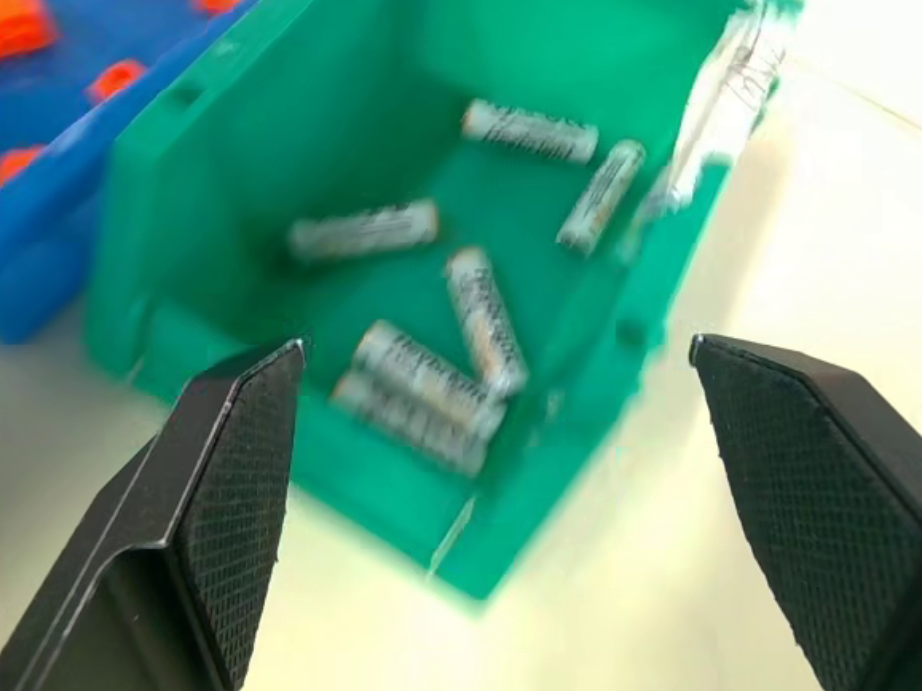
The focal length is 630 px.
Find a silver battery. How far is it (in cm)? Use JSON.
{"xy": [402, 363], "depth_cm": 19.0}
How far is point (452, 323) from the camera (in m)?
0.21
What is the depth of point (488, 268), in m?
0.22
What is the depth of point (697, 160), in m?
0.15
